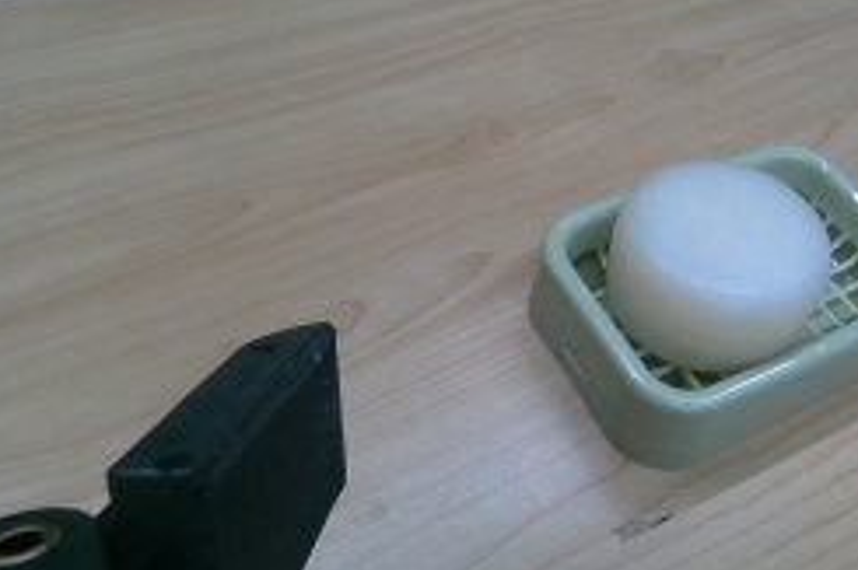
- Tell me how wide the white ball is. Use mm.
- 64 mm
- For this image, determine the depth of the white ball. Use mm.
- 220 mm
